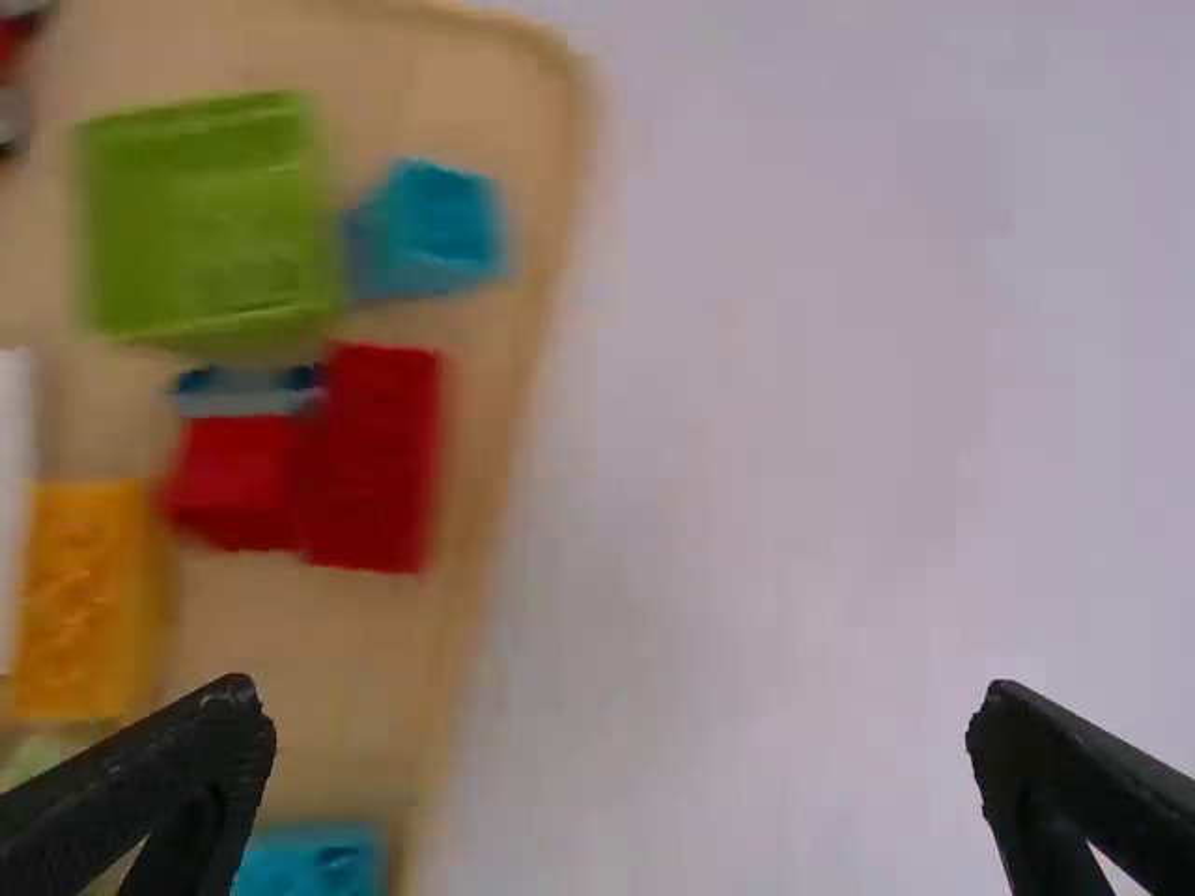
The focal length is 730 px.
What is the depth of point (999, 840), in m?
0.089
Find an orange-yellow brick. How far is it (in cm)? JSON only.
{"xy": [84, 598], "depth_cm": 20.4}
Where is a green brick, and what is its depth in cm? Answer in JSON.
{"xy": [208, 213], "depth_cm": 21.7}
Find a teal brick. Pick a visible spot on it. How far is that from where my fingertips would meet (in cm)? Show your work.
Where the fingertips would meet: pixel (617, 719), depth ≈ 9.5 cm
Teal brick: pixel (426, 228), depth ≈ 21.4 cm
Ahead = object depth - fingertip depth = 21.4 - 9.5 = 11.9 cm
Right of the fingertips ≈ -5.5 cm
Down from the fingertips ≈ -10.1 cm
Distance = sqrt(ahead^2 + right^2 + down^2) = sqrt(11.9^2 + (-5.5)^2 + (-10.1)^2) = 16.5 cm
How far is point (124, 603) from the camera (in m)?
0.203
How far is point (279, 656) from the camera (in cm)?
22.1
